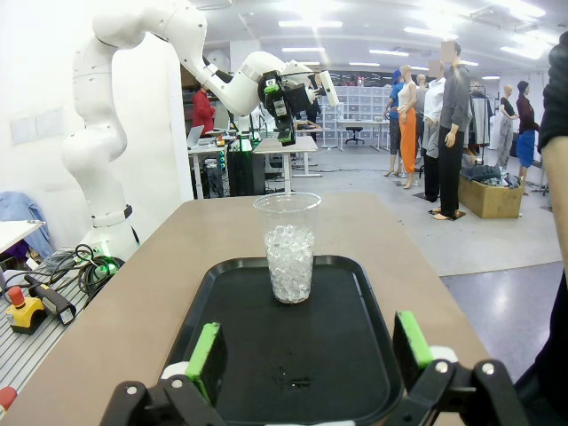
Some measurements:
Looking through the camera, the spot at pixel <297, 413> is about 0.27 m away.
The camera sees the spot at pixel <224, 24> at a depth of 4.52 m.
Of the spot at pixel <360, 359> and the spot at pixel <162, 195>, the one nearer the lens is the spot at pixel <360, 359>.
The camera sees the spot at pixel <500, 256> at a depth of 2.21 m.
